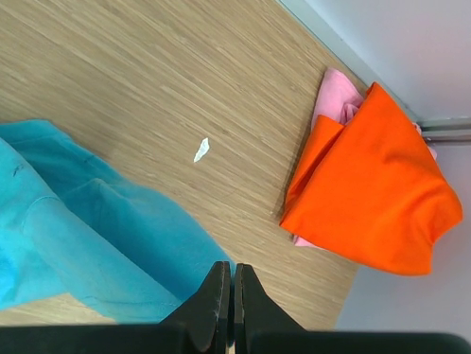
(1) What's the distance between the cloth at (x=372, y=200) and the small white scrap at (x=203, y=150)? No need to be exact.
Solution: 21 cm.
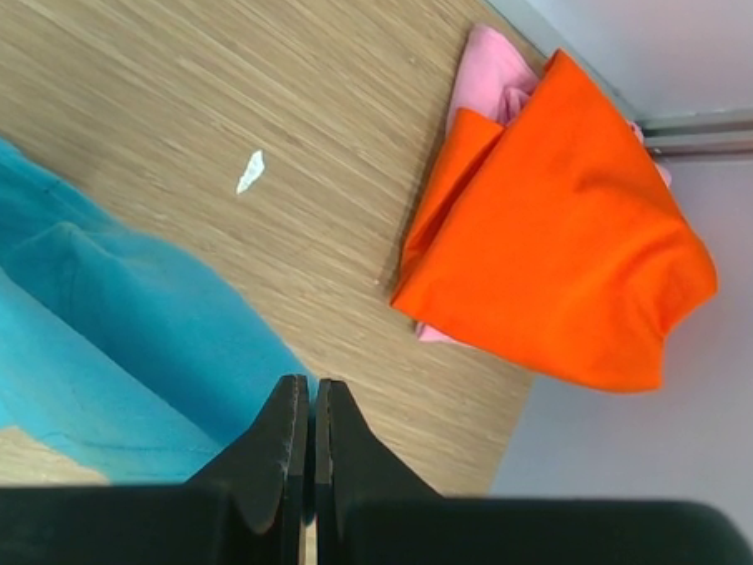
(2) What's the distance between the small white scrap at (x=253, y=168) and the cloth at (x=552, y=255)? No need to be exact.
Solution: 21 cm.
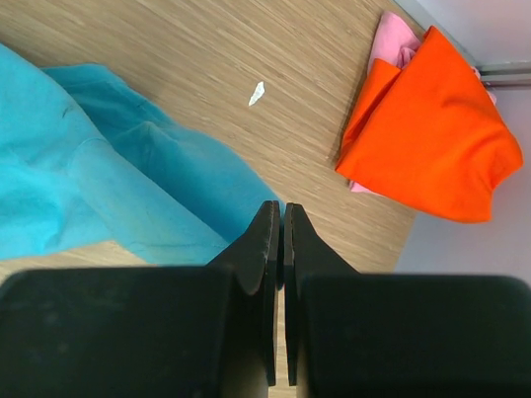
(3) What's the distance between the small white scrap at (x=259, y=92) and the cloth at (x=427, y=143)? No need to be exact.
Solution: 20 cm.
